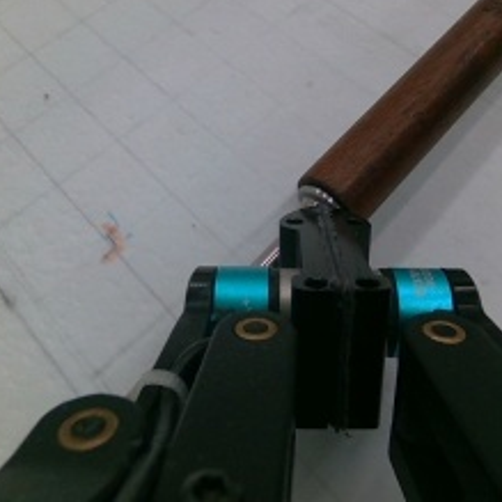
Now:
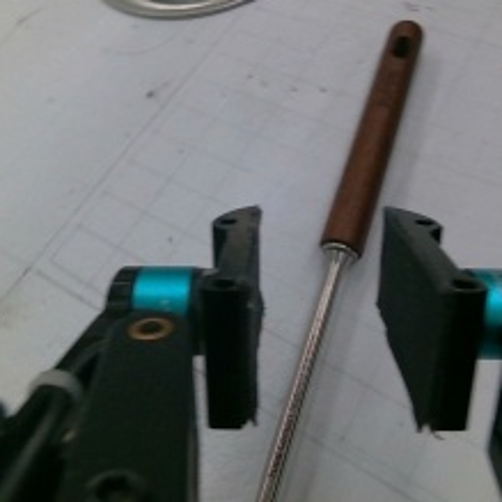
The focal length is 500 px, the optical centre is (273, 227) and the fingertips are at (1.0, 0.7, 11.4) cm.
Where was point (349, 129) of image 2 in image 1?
[357, 15]
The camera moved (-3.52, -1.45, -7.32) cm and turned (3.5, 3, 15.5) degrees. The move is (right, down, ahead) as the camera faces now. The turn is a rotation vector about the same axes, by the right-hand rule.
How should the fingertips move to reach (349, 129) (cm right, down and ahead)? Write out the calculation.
Match in image 1: (357, 15)
Lens distortion: small
Without the rotation = (357, 15) rotated by (-3.5, -3, -15.5) degrees = (275, 40)
Disparity in y = 40 - 129 = -89 px
Pixels from centre = 40 - 227 = -187 px
Depth = (focal length * move down - pixels from centre * move ahead) / disparity = (500 * (-1.45) - (-187) * (-7.32)) / (-89) = (-725 - 1368.84) / (-89) = -2093.84 / (-89) = 23.5 cm
Right of the camera = (x - centre x) * depth / focal length = (349 - 273) * 23.5 / 500 = 3.6 cm
Down from the camera = (y - centre y) * depth / focal length = (129 - 227) * 23.5 / 500 = -4.6 cm
From the fingertips = (right, down, depth) - fingertips = (3.6, -4.6, 23.5) - (1.0, 0.7, 11.4) = (2.6, -5.3, 12.1) cm
Would the fingertips close on that exact spot? no
